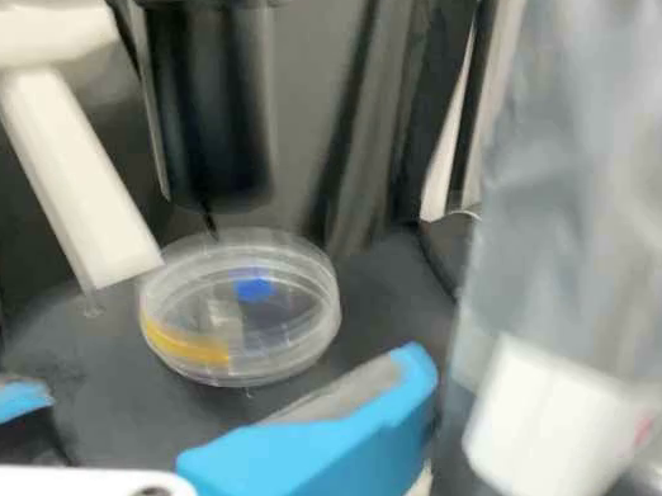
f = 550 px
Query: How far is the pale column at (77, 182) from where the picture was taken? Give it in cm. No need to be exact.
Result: I'd estimate 33 cm.
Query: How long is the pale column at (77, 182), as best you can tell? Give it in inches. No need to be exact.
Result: It's 6 in long.
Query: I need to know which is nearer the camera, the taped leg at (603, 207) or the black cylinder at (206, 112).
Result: Closer: the taped leg
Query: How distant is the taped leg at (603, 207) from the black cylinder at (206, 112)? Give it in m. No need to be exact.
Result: Estimated: 0.15 m.
